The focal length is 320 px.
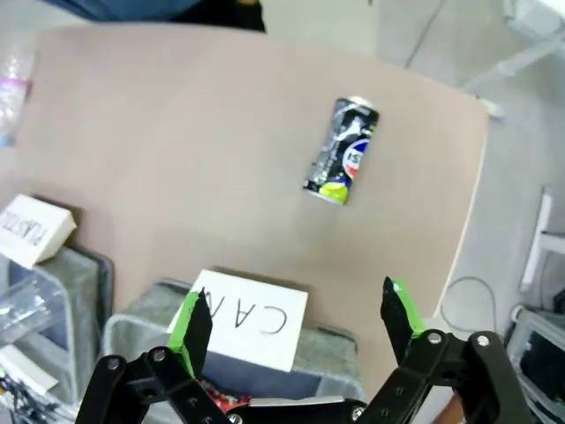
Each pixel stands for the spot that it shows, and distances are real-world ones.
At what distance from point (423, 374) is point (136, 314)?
11.67 inches

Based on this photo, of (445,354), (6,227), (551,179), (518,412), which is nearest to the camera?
(518,412)

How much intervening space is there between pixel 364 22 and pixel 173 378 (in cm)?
142.8

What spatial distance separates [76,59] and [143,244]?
310 mm

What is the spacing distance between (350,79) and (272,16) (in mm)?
1083

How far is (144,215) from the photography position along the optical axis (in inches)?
15.39

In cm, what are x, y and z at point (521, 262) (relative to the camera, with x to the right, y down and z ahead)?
(108.8, 20.4, 117.2)

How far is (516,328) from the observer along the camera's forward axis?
1143 millimetres

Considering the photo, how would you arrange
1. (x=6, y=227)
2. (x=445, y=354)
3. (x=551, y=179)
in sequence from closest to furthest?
(x=445, y=354), (x=6, y=227), (x=551, y=179)

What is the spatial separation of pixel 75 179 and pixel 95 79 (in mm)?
149

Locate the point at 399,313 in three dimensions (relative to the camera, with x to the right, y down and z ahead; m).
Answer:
(0.046, 0.037, 0.117)

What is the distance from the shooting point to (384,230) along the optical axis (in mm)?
367

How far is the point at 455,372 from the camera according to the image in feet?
0.292

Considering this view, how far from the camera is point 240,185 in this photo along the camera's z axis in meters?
0.377

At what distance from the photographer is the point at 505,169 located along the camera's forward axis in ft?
3.764

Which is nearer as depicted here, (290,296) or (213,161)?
(290,296)

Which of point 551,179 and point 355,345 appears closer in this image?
point 355,345

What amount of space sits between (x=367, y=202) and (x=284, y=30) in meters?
1.122

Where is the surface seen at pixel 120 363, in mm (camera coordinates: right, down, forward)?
(-54, 48, 90)

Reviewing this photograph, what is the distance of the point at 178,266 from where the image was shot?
1.291ft

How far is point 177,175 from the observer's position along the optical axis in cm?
38.2

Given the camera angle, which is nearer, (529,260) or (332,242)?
(332,242)

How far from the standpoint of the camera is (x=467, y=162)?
1.151 feet
